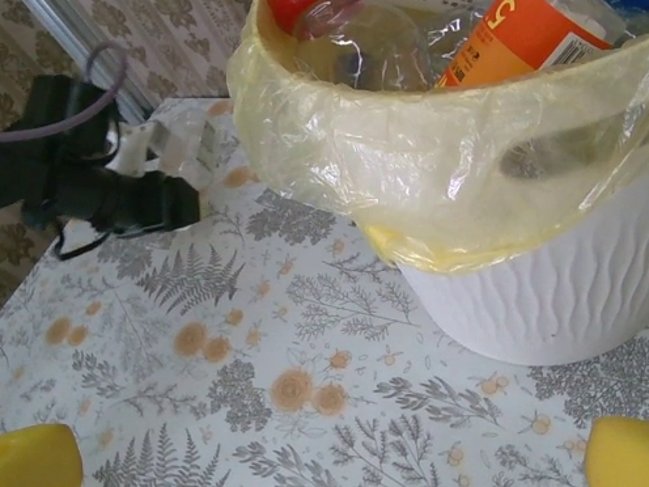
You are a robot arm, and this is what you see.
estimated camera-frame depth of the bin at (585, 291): 30 centimeters
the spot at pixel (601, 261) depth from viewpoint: 27 centimeters
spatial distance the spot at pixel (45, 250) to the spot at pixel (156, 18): 41 centimeters
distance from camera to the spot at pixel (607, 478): 9 centimeters
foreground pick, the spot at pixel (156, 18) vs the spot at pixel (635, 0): the spot at pixel (635, 0)
